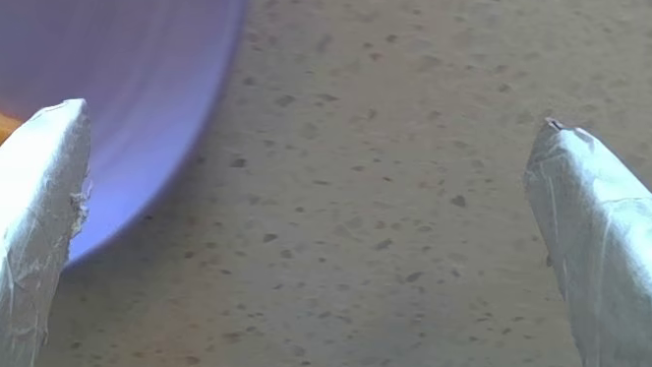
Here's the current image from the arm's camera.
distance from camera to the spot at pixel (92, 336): 0.197 metres
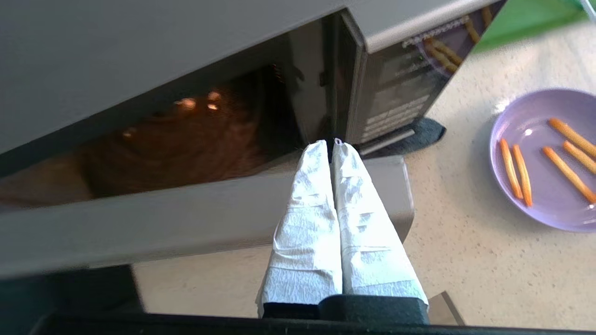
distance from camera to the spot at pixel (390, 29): 0.159 metres
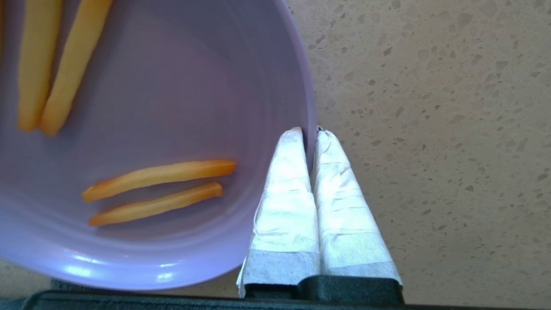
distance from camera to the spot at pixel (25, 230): 0.167 metres
